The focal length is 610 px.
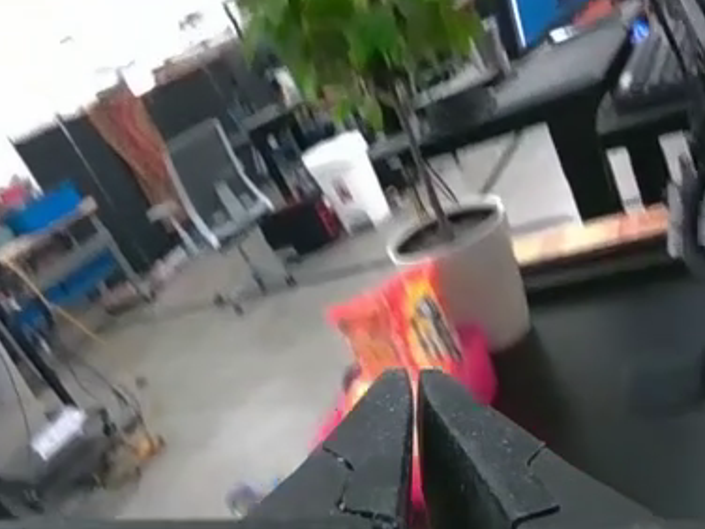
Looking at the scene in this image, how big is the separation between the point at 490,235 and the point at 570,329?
5.24 inches

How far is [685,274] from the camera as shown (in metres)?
0.614

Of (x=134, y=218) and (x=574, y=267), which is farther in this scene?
(x=134, y=218)

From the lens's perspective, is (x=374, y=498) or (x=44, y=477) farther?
(x=44, y=477)

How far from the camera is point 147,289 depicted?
16.650ft

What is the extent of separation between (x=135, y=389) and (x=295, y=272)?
4.087 feet

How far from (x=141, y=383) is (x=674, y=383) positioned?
3586mm

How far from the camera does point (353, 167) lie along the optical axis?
3.880 metres

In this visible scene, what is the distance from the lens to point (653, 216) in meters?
0.744

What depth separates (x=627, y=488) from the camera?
422 millimetres

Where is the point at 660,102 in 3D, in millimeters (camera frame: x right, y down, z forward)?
(475, -249, 935)

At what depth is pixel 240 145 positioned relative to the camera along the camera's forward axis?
417.3 cm

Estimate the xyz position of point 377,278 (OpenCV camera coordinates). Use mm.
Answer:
(138, 78, 3303)

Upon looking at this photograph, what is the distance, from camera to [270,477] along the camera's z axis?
6.996ft

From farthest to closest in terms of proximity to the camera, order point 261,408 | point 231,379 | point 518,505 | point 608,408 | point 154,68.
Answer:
point 154,68
point 231,379
point 261,408
point 608,408
point 518,505

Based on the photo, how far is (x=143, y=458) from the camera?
2.678 meters

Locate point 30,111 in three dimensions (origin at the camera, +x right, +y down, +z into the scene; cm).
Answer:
(-250.8, -119.0, 478.1)

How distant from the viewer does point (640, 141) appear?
3.180ft

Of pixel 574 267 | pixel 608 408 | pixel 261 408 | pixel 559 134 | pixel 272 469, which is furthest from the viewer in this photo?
pixel 261 408

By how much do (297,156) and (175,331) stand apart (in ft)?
4.878

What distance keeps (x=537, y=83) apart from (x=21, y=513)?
278.2 centimetres

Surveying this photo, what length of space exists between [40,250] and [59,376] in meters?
1.236

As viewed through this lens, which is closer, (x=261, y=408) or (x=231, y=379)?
(x=261, y=408)
